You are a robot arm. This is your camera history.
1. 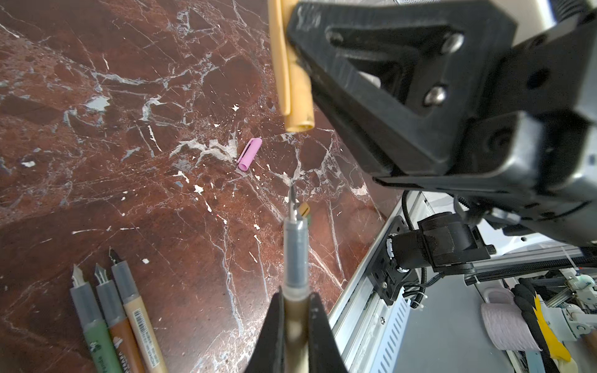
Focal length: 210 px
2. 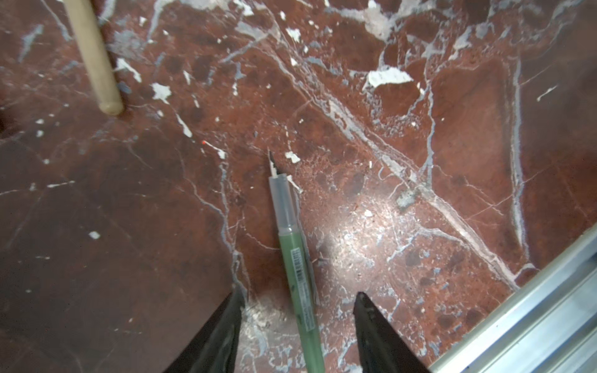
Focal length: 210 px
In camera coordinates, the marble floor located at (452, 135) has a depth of 13.0 cm.
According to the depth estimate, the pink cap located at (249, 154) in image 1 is 29.2 cm from the camera.
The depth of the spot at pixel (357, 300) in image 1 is 32.5 cm.
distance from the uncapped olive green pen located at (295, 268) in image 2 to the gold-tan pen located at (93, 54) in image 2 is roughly 15.0 cm
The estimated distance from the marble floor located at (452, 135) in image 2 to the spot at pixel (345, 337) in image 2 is 13.2 cm.
